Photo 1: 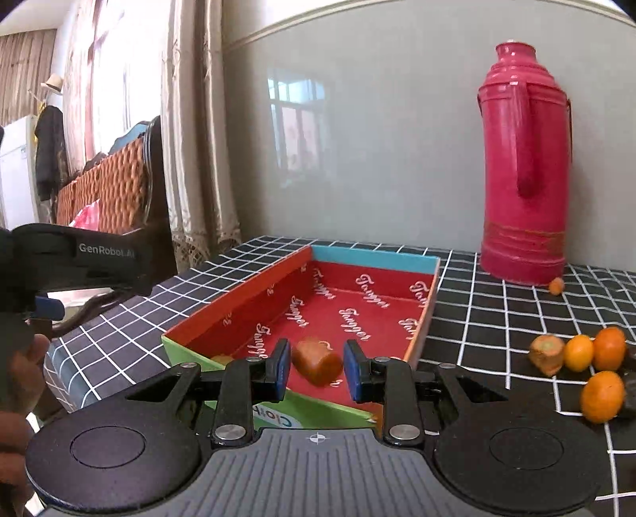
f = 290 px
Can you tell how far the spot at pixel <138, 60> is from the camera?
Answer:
919 millimeters
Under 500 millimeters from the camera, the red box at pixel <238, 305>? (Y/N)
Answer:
Y
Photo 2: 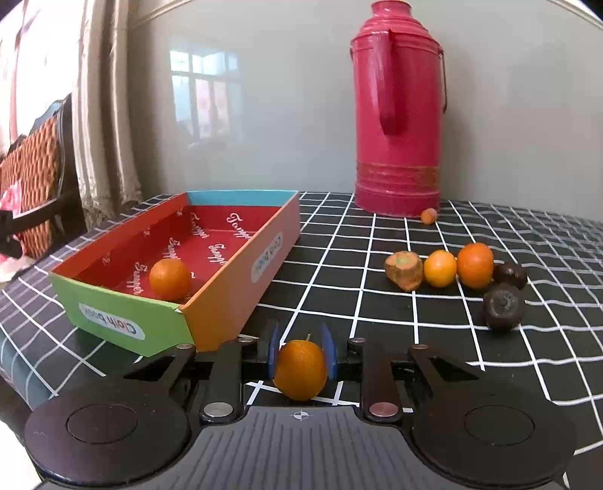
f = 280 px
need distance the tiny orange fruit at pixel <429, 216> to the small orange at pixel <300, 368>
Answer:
323 millimeters
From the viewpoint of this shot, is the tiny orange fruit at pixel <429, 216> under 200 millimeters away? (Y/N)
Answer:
N
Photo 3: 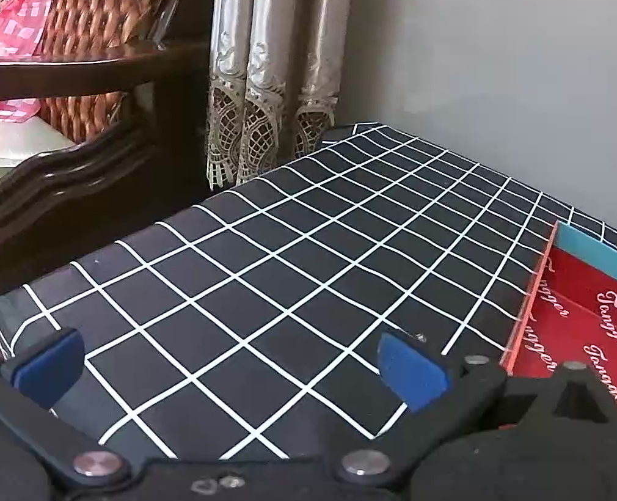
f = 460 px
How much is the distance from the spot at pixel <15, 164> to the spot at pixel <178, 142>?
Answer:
254 millimeters
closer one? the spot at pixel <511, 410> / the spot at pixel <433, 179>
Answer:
the spot at pixel <511, 410>
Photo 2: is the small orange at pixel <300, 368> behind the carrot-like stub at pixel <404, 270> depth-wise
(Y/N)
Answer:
N
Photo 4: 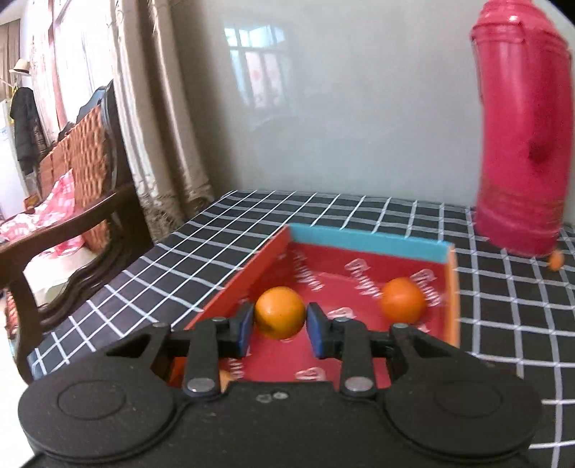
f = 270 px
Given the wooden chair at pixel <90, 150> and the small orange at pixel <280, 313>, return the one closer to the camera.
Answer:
the small orange
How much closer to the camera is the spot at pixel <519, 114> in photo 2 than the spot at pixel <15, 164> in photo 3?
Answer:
181 millimeters
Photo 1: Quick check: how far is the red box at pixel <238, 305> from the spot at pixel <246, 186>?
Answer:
521 millimeters
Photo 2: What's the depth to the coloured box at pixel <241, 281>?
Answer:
189 millimeters
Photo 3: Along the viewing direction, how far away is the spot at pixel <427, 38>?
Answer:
550 millimeters
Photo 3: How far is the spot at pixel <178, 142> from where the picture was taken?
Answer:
675 millimeters
